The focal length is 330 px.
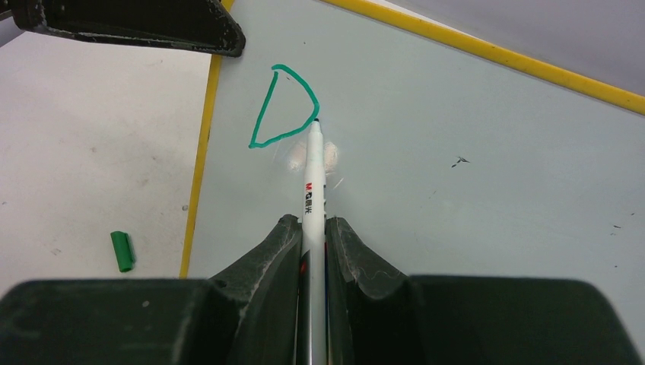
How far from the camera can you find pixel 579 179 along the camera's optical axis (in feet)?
0.467

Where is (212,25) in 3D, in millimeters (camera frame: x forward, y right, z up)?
(154, -51, 73)

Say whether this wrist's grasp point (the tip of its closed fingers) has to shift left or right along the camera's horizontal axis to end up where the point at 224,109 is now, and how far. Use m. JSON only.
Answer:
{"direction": "left", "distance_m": 0.052}

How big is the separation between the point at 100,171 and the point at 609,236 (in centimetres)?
43.8

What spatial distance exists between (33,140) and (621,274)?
53.3 cm

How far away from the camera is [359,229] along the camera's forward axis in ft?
0.612

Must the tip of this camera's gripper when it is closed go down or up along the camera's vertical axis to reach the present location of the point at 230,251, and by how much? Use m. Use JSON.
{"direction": "down", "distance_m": 0.029}

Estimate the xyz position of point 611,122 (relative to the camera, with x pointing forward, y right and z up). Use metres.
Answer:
(0.132, 0.117, 0.024)

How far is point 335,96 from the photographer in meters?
0.167

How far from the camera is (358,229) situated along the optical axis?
0.613 ft

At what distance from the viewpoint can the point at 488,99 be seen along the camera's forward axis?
0.144m

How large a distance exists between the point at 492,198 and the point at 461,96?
2.01 inches

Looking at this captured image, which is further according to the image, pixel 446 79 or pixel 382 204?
pixel 382 204

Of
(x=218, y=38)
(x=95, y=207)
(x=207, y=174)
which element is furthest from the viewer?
(x=95, y=207)

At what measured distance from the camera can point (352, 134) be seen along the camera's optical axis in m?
0.170

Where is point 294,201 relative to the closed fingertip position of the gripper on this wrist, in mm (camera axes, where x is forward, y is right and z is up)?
(45, -12, 7)

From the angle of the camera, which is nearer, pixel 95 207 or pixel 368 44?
pixel 368 44

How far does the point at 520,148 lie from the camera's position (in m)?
0.146

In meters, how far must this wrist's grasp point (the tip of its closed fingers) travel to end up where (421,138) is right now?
0.066

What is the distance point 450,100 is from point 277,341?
0.129 meters

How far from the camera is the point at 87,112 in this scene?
0.403 m

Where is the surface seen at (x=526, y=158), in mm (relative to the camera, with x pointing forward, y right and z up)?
(147, 93, 10)

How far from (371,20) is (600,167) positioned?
0.117 metres

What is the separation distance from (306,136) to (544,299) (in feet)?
0.507

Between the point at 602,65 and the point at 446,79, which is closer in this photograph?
the point at 446,79

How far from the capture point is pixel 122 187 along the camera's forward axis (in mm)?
359

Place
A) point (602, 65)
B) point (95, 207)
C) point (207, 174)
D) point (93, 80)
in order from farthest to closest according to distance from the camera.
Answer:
point (602, 65)
point (93, 80)
point (95, 207)
point (207, 174)
